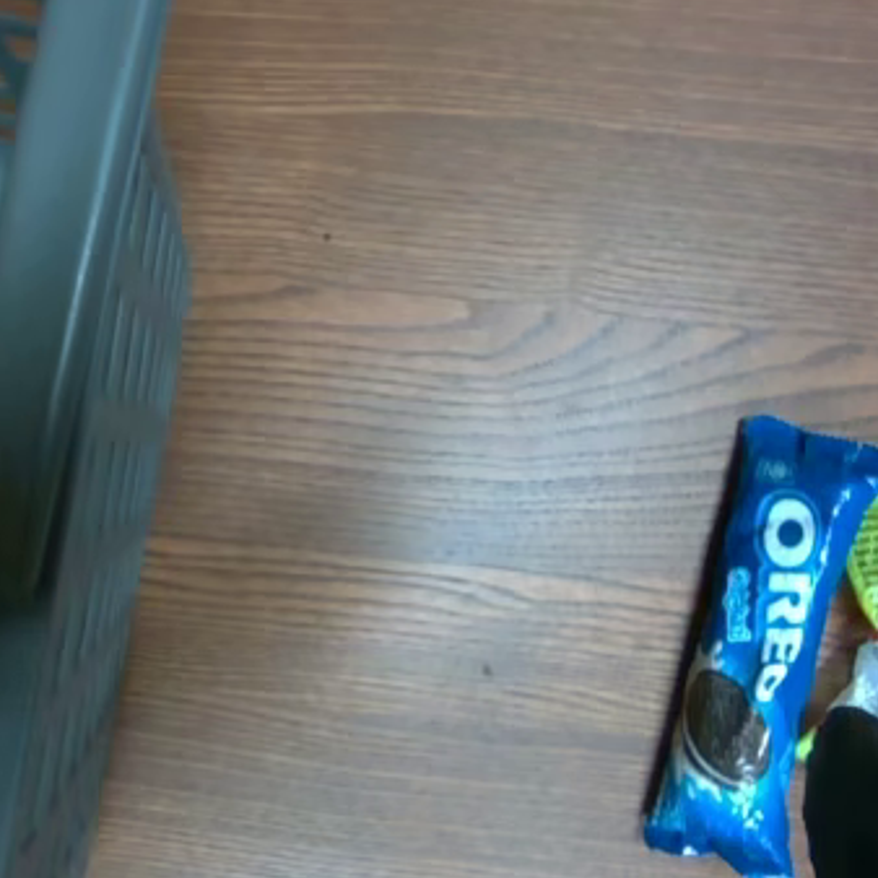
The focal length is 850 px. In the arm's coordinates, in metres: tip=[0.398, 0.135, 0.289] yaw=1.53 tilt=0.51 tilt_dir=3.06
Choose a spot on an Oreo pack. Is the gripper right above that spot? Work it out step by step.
Oreo pack: at (811, 476)
Spot straight below the gripper: (336, 561)
Gap right in the image ~ 0.206 m
Gap up in the image ~ 0.039 m
Image right, in the arm's axes = (cos(yaw), sin(yaw)) = (cos(1.53), sin(1.53)) = (0.041, 0.999)
Image up, in the arm's axes = (-sin(yaw), cos(yaw)) = (-0.999, 0.041)
Move = gap right * image right + gap up * image up = 0.206 * (0.041, 0.999) + 0.039 * (-0.999, 0.041) = (-0.031, 0.207) m
Target = tip + move = (0.398, 0.135) + (-0.031, 0.207) = (0.367, 0.342) m
Length of the move = sqrt((-0.031)**2 + 0.207**2) = 0.209 m
Lined up (within 0.02 m)? 0.209 >= 0.02, so no
